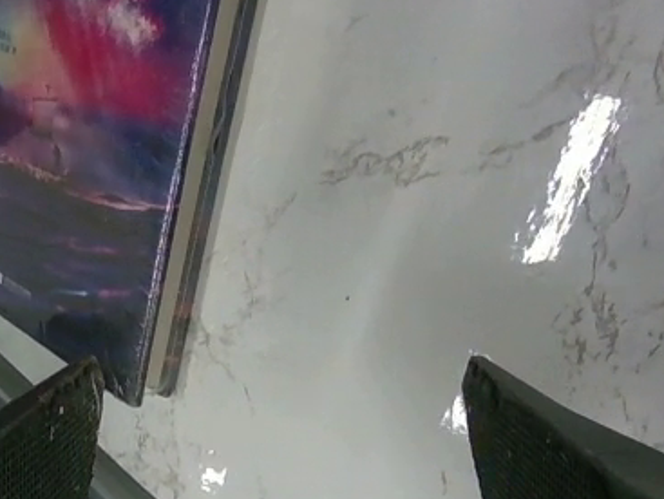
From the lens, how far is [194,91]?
210 mm

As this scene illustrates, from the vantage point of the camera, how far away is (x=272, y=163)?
218 millimetres

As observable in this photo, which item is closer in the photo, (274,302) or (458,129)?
(458,129)

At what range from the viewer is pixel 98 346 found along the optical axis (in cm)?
24.2

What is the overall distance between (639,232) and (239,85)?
124 millimetres

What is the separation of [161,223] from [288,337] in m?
0.05

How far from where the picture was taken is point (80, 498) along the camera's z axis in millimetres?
126

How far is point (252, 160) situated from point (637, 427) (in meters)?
0.13

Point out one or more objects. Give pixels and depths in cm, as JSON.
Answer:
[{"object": "purple book titled Robinson Crusoe", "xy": [85, 73], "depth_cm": 23.2}]

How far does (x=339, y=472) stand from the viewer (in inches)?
8.45

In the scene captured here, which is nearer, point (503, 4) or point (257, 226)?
point (503, 4)

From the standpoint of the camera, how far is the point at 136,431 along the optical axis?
26.5cm

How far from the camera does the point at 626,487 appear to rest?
82mm

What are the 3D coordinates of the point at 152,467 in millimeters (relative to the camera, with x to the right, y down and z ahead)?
(-68, 83, 261)

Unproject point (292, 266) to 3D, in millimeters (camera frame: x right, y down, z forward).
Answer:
(-12, 5, 217)

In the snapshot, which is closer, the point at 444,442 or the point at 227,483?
the point at 444,442

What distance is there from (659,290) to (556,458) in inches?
3.17

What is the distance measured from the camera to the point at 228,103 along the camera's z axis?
0.22 meters
